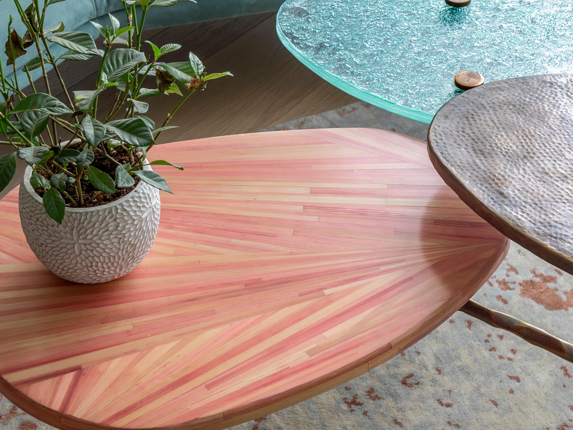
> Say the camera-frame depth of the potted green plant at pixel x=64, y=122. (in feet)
Approx. 3.9 feet
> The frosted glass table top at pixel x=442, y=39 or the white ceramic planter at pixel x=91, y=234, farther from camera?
The frosted glass table top
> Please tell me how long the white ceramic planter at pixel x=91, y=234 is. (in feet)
Approx. 0.4 feet
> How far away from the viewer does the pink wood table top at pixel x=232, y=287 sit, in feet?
Approx. 4.1 feet
